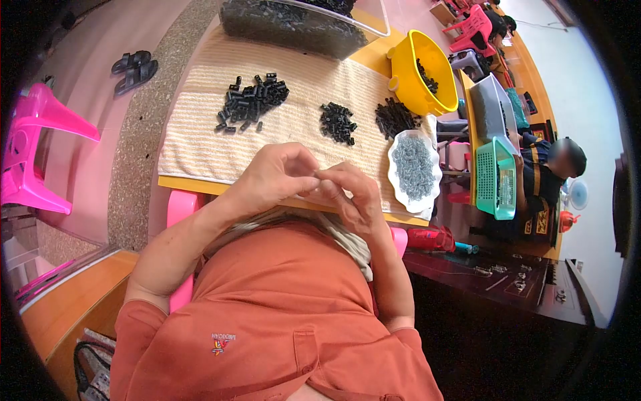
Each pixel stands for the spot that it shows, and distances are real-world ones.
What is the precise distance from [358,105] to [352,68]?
9.4 centimetres

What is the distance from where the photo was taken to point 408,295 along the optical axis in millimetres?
348

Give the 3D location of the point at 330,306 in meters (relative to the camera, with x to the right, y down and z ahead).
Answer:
(0.020, 0.139, 0.254)

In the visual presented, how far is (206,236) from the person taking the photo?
24.1cm

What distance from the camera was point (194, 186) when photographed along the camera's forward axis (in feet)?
0.926

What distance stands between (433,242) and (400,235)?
0.669 meters

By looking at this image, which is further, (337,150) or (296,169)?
(337,150)

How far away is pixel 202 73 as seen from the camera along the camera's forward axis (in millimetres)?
270

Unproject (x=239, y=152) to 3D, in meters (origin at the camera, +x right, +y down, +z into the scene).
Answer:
(-0.122, -0.082, 0.307)

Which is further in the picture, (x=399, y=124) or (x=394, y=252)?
(x=399, y=124)

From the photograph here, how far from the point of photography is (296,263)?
0.880 ft

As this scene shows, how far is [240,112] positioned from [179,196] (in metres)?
0.169

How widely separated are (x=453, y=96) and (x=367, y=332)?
1.795ft

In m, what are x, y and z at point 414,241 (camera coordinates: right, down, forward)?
(0.553, 0.209, 1.042)

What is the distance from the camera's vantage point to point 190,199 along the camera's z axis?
0.935ft

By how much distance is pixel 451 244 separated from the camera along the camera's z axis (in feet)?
3.206

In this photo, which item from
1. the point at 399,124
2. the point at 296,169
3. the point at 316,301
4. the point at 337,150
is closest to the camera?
the point at 316,301

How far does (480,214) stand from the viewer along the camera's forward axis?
1466 millimetres

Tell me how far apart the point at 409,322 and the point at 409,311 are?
0.029 meters

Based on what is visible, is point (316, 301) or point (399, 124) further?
point (399, 124)

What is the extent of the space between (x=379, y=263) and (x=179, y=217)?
0.339 metres

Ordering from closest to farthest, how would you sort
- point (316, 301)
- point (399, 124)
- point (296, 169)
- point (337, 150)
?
point (316, 301) → point (296, 169) → point (337, 150) → point (399, 124)

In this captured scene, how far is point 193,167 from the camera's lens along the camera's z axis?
0.917 feet
